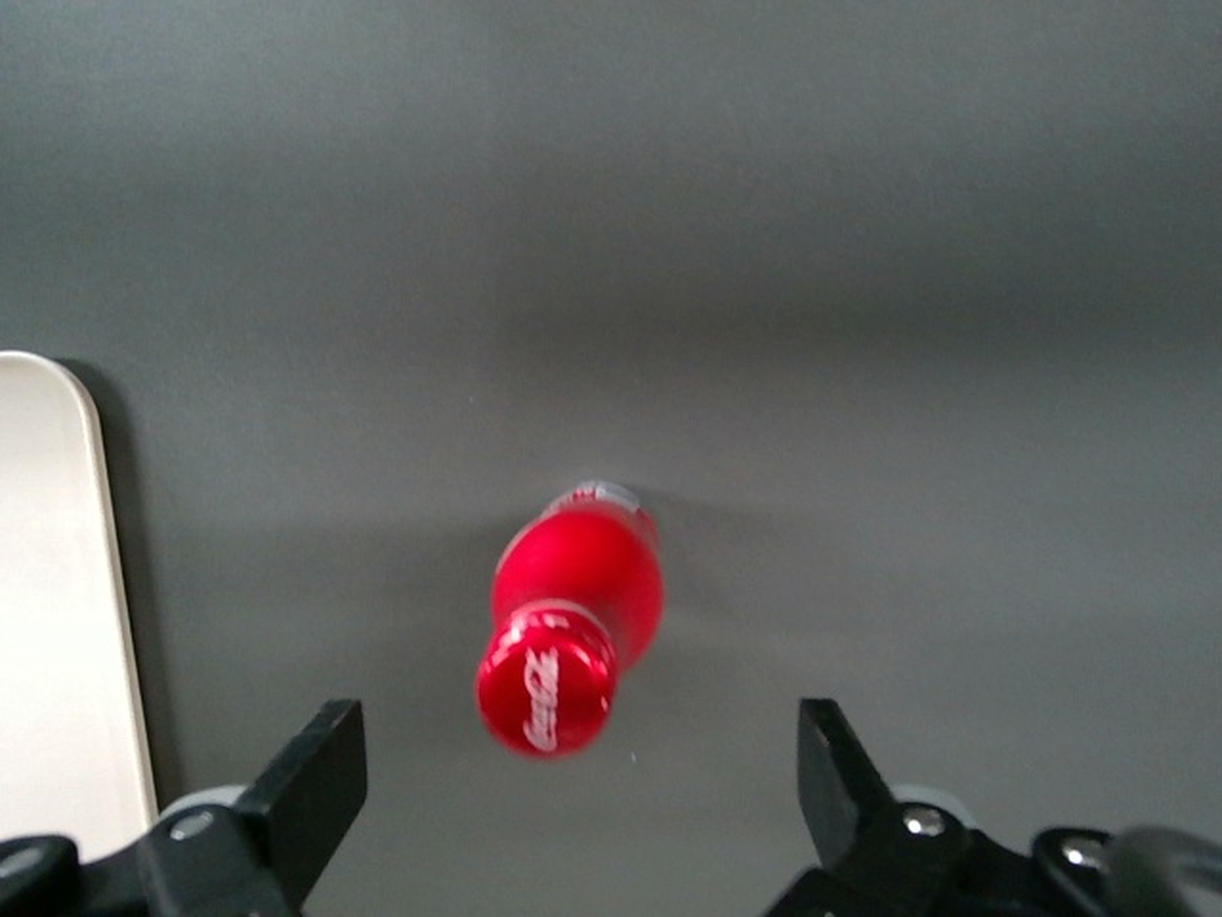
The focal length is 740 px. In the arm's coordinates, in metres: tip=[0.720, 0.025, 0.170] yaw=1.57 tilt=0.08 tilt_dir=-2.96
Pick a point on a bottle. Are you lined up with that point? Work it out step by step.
Bottle: pixel (579, 574)
Where the gripper would land: (573, 712)
Error right in the picture ≈ -0.001 m
Error up in the picture ≈ 0.023 m
Picture right, in the arm's axes = (cos(yaw), sin(yaw)) = (cos(1.57), sin(1.57)) = (0.001, 1.000)
Picture up, in the arm's axes = (-sin(yaw), cos(yaw)) = (-1.000, 0.001)
Move = error right × picture right + error up × picture up = -0.001 × (0.001, 1.000) + 0.023 × (-1.000, 0.001) = (-0.023, -0.001) m
Target = tip + move = (0.720, 0.025) + (-0.023, -0.001) = (0.697, 0.024) m
Length of the move = √((-0.023)² + (-0.001)²) = 0.023 m
Lined up (within 0.02 m)? 0.023 ≥ 0.02, so no
